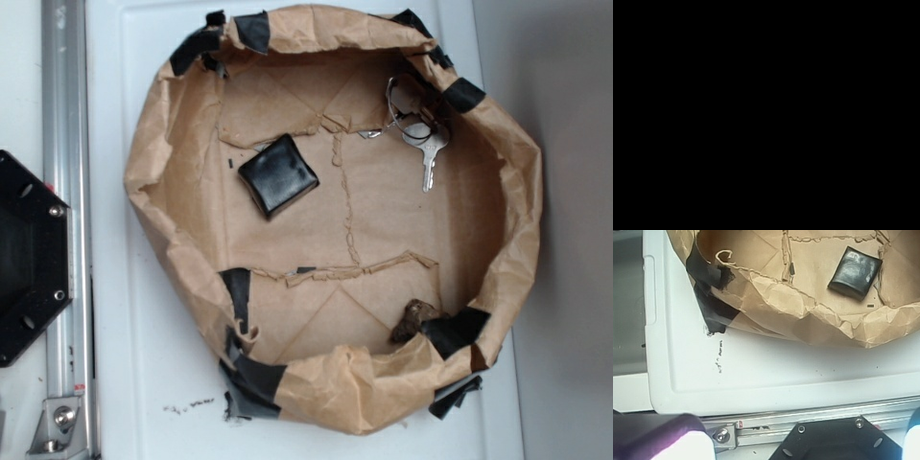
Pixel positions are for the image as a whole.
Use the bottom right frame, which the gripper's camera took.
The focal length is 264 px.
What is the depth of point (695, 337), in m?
0.298
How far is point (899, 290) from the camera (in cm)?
29.0
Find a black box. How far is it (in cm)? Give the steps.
Pixel: (855, 271)
Edge pixels: (844, 295), (865, 254)
Apparent span = √((865 - 844)² + (295 - 254)²) = 46 px
Physical span ≈ 4.8 cm
Depth = focal length · physical span / apparent span = 264 · 4.8 / 46 = 27.5 cm
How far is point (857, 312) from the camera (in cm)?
29.2
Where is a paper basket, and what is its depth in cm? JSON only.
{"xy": [797, 313], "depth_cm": 18.3}
